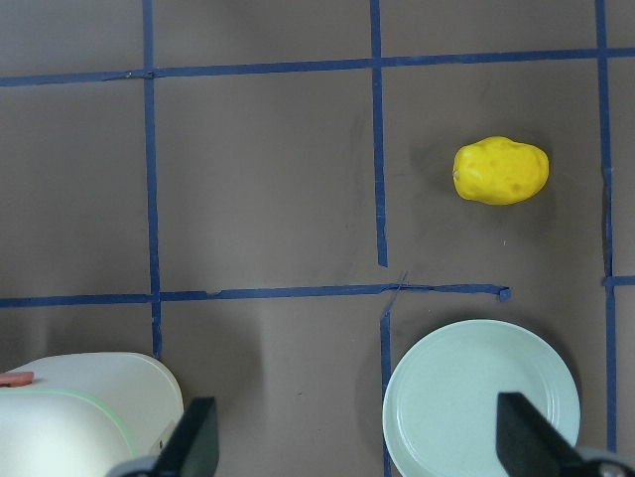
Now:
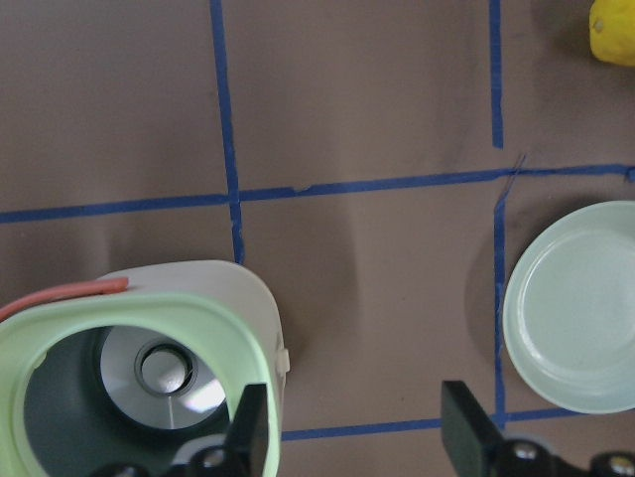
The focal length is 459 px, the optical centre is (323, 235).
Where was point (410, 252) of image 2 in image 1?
[306, 353]
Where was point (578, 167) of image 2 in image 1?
[454, 286]
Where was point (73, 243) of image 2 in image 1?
[18, 329]
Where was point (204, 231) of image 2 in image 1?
[129, 324]
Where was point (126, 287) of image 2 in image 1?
[31, 380]
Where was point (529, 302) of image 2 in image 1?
[410, 404]
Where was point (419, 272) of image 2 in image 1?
[313, 371]
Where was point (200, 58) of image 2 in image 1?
[135, 182]
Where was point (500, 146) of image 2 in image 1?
[385, 265]
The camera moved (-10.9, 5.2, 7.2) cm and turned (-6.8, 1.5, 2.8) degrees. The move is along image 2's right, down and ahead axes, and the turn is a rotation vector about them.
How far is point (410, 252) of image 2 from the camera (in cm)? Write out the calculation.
Match in image 1: (306, 353)
Lens distortion: small
Corrected for the turn = (306, 353) rotated by (6.8, -1.5, -2.8) degrees = (299, 297)
Parallax in x = 299 - 410 = -111 px
Pixels from centre = 299 - 323 = -24 px
Depth = (focal length × move right - pixels from centre × move ahead) / parallax = (459 × (-10.9) - (-24) × 7.2) / (-111) = (-5003.1 - (-172.8)) / (-111) = -4830.3 / (-111) = 43.5 cm
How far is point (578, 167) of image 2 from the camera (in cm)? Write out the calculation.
Match in image 1: (454, 286)
Lens distortion: small
Corrected for the turn = (454, 286) rotated by (6.8, -1.5, -2.8) degrees = (441, 225)
Parallax in x = 441 - 578 = -137 px
Pixels from centre = 441 - 323 = 118 px
Depth = (focal length × move right - pixels from centre × move ahead) / parallax = (459 × (-10.9) - 118 × 7.2) / (-137) = (-5003.1 - 849.6) / (-137) = -5852.7 / (-137) = 42.7 cm
